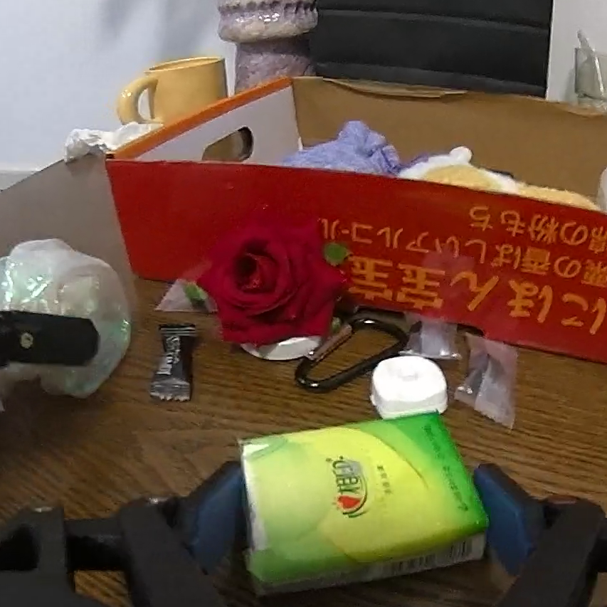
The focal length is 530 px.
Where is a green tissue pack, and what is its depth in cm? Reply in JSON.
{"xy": [361, 501], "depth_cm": 12.3}
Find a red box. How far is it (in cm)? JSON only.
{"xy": [547, 276], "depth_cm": 20.2}
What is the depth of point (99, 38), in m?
0.736
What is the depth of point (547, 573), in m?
0.068
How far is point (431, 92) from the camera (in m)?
0.378
